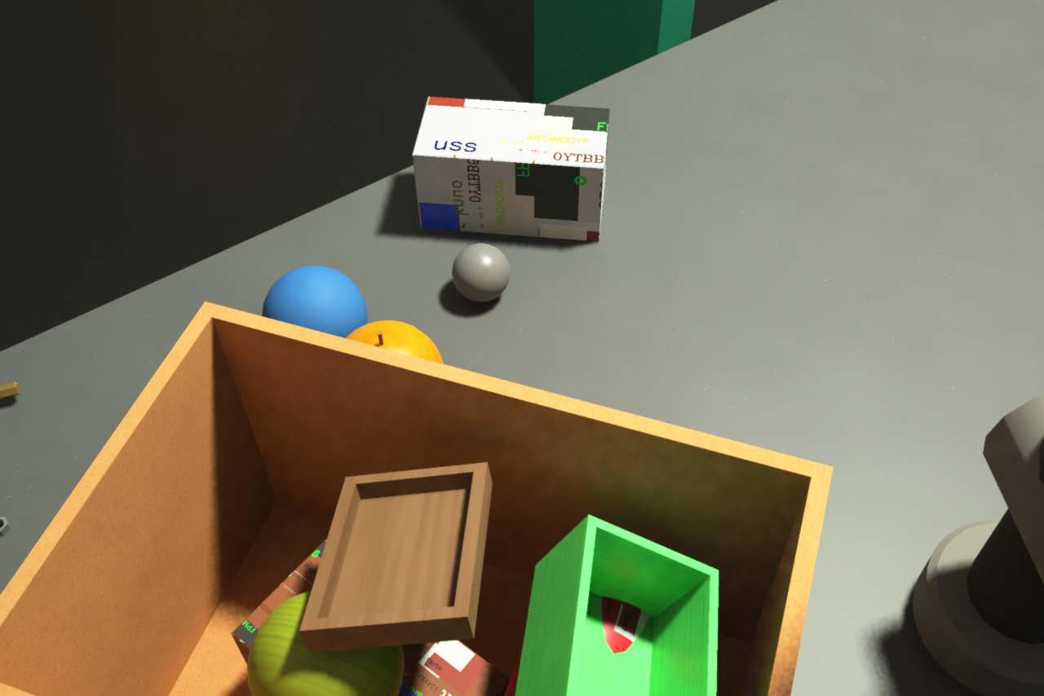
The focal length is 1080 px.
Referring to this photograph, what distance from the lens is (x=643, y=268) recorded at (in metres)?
0.762

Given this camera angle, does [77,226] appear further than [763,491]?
Yes

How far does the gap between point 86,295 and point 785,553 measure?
1604mm

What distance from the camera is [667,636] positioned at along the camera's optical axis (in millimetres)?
467

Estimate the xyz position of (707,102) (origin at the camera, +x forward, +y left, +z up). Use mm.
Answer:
(879, -151, 200)

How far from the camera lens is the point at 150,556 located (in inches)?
20.20

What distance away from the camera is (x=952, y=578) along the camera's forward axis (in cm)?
57.0

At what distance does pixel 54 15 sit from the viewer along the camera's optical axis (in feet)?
7.733

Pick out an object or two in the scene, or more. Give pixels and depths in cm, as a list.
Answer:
- tray (401,560): 46.5 cm

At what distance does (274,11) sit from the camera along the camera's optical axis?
2.355m

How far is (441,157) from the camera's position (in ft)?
2.410

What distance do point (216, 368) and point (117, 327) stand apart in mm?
240

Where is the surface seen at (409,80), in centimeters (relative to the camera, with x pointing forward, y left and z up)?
(219.7, 23.0, 54.6)

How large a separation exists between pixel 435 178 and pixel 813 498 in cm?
39.7

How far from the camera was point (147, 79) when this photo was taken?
2.209 meters

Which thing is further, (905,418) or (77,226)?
(77,226)

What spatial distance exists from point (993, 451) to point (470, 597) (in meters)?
0.259

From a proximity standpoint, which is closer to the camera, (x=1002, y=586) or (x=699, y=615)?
(x=699, y=615)
